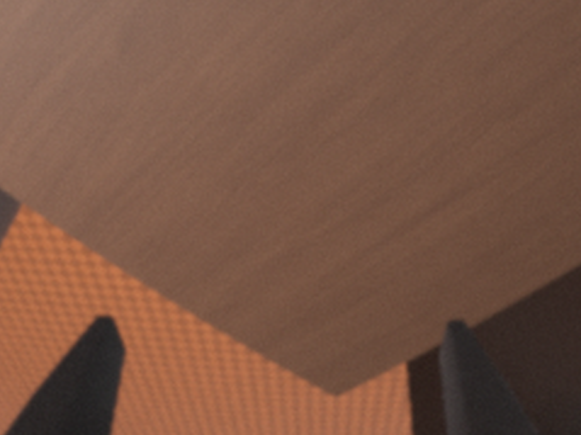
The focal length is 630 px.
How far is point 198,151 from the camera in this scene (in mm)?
369

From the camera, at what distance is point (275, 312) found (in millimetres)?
461

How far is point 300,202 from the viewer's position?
390mm

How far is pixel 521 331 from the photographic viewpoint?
57.3cm

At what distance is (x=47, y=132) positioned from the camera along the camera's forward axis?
0.365 meters

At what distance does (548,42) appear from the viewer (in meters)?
0.304

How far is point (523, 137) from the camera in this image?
0.346m

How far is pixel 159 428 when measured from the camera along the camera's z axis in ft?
6.549
